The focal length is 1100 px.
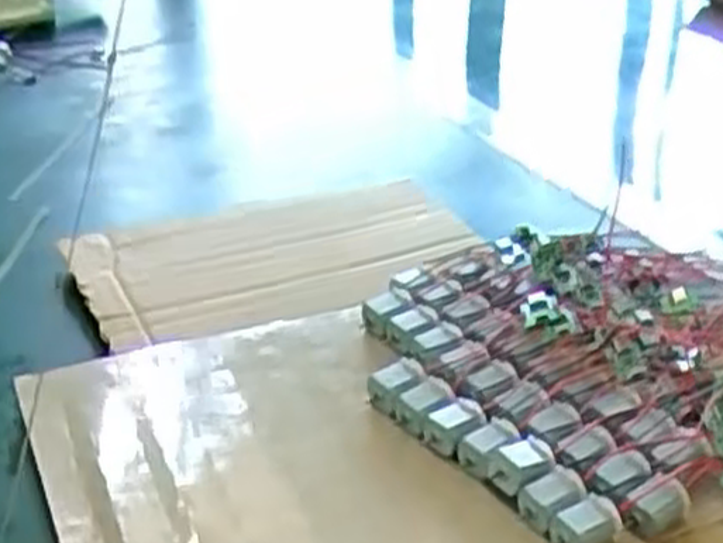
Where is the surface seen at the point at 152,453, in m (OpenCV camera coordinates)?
(-0.085, 0.075, 0.462)

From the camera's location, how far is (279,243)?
60.9cm

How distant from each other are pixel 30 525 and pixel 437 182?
34.9cm

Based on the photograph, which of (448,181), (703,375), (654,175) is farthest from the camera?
(654,175)

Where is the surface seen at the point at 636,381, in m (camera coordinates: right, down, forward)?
(0.121, 0.049, 0.477)

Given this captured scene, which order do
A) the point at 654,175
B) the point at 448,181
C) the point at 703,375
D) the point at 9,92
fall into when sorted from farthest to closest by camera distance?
the point at 654,175
the point at 9,92
the point at 448,181
the point at 703,375

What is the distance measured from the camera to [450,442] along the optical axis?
0.459m

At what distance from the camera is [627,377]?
47.9 centimetres

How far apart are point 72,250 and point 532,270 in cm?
24.4

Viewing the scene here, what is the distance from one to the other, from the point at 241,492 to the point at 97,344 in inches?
5.40

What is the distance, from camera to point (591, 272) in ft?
1.854

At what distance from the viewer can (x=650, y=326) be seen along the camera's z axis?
0.508m

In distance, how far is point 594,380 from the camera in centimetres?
47.8

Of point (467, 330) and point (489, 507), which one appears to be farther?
point (467, 330)

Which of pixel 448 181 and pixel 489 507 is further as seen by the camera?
pixel 448 181

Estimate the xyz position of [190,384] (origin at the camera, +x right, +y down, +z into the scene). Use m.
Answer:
(-0.077, 0.052, 0.512)

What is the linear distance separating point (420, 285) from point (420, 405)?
0.094m

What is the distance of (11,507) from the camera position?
0.455 m

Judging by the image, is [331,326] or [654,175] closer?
[331,326]

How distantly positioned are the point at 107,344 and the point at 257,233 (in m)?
0.110

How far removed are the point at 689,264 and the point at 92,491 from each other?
33.9 centimetres

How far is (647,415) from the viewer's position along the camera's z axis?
45.1 cm

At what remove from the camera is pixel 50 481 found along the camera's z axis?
458 millimetres
